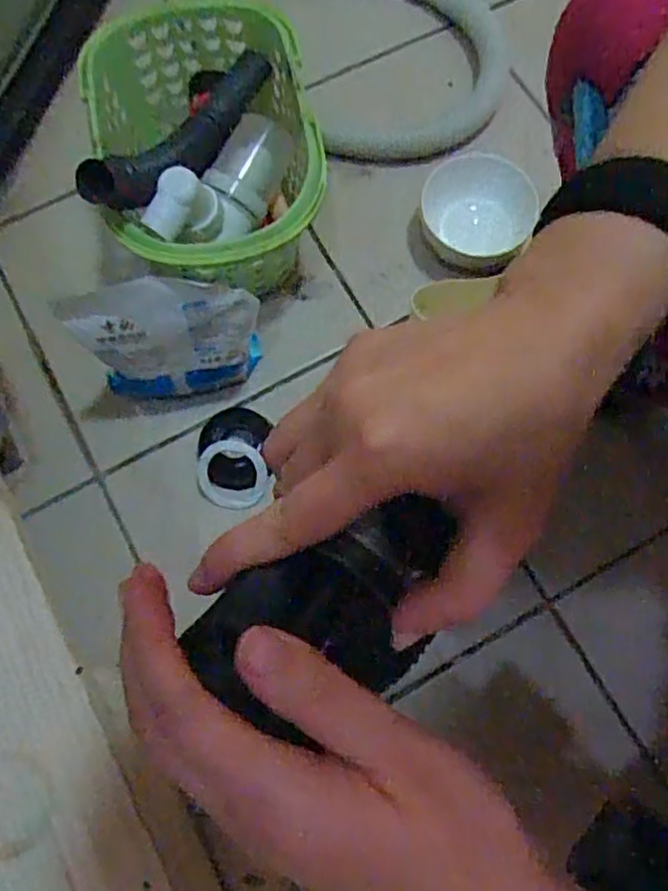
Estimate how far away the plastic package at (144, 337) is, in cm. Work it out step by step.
Edge pixels: (53, 311), (259, 311)
Real span ≈ 17.5 cm
Apparent span = 259 - 53 = 206 px
Focal length ≈ 660 px
Distance from the camera = focal length * real span / apparent span = 660 * 17.5 / 206 = 56.1 cm
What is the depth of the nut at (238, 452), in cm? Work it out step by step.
Edge pixels: (196, 476), (271, 476)
Real span ≈ 6.8 cm
Apparent span = 271 - 196 = 75 px
Distance from the camera = focal length * real span / apparent span = 660 * 6.8 / 75 = 59.8 cm
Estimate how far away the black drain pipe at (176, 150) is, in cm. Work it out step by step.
Edge pixels: (80, 197), (271, 66)
Real span ≈ 20.2 cm
Apparent span = sqrt((271 - 80)^2 + (197 - 66)^2) = 232 px
Distance from the camera = focal length * real span / apparent span = 660 * 20.2 / 232 = 57.5 cm
